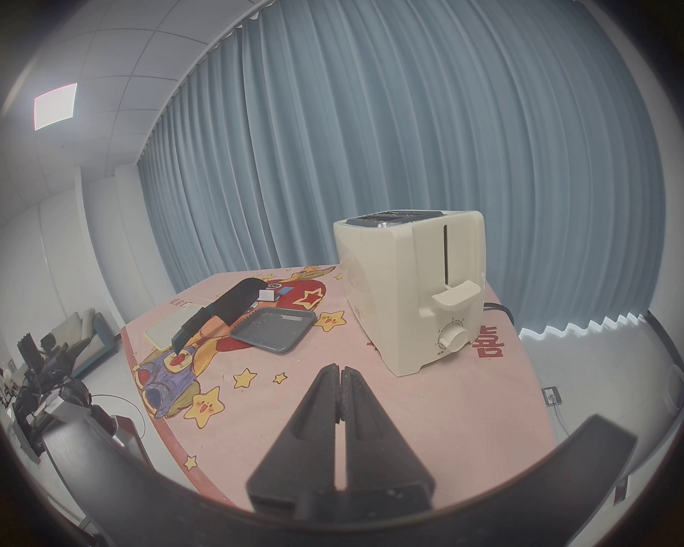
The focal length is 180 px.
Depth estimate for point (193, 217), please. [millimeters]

Around 1644 mm.

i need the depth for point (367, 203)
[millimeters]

Around 967 mm.

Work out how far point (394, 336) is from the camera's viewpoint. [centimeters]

Around 17.5 cm.

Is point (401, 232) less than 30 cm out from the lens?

Yes.

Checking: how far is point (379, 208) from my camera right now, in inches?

Around 37.3 in.

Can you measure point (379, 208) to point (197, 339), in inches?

Around 37.3 in.

